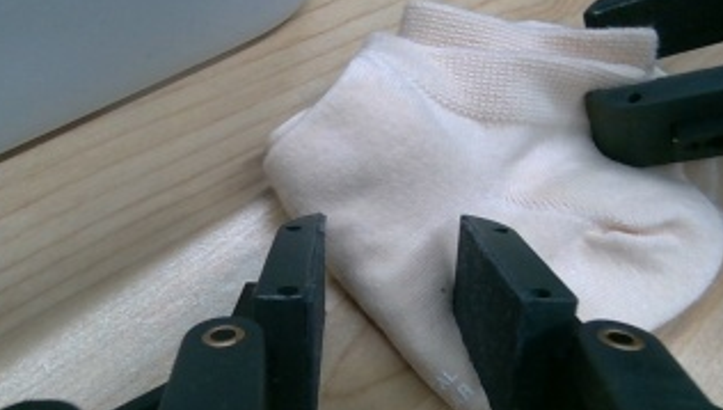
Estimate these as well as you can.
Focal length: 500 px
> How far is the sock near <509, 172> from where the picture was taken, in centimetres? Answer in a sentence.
The sock near <509, 172> has a depth from the camera of 11.3 cm.
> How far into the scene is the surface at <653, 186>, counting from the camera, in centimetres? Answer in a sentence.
Relative to the camera, the surface at <653, 186> sits at a depth of 11.6 cm.
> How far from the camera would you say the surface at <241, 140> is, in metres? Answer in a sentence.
The surface at <241, 140> lies at roughly 0.131 m from the camera.
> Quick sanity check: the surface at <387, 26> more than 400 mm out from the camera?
No
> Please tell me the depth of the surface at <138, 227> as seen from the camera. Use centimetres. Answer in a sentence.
Seen from the camera, the surface at <138, 227> lies at a depth of 11.2 cm.
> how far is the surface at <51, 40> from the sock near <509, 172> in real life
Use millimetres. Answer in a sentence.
A straight line from the sock near <509, 172> to the surface at <51, 40> would be 98 mm long.
